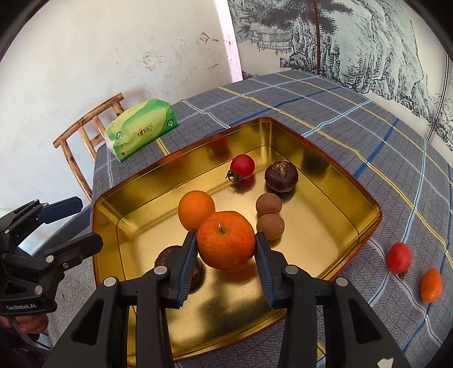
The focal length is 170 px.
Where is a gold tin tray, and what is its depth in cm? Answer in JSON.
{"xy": [368, 211], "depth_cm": 11.4}
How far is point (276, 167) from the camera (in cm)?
17.8
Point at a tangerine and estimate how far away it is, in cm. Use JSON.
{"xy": [226, 240], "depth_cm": 10.2}
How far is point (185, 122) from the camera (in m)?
0.322
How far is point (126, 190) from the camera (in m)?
0.177
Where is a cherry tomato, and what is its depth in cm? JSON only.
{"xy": [241, 166], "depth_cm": 18.7}
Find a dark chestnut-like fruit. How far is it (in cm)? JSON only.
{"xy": [281, 175], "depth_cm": 17.1}
